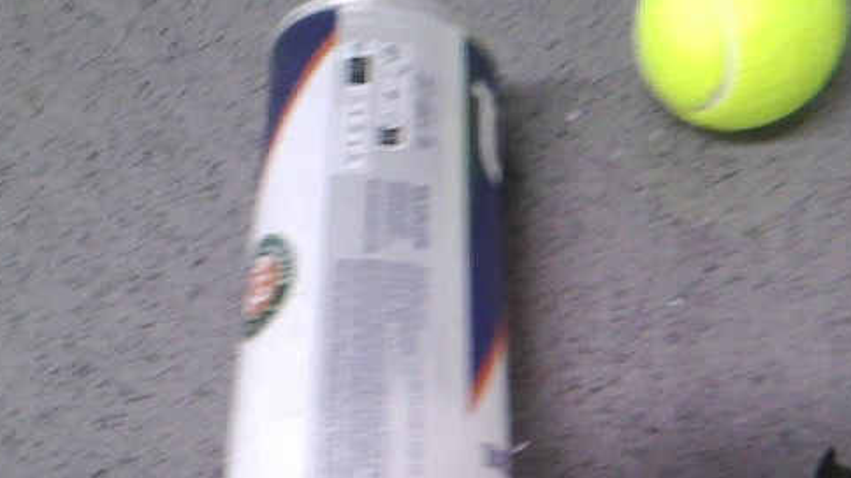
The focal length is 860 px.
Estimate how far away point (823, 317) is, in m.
0.271
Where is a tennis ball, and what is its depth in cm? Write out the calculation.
Position in the image: (742, 14)
Endpoints: (635, 23), (848, 23)
Size in pixels = 848 - 635 = 213 px
Real size ≈ 6.6 cm
Distance = focal length * real size / size in pixels = 860 * 6.6 / 213 = 26.6 cm
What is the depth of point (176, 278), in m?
0.304
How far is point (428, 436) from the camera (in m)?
0.202
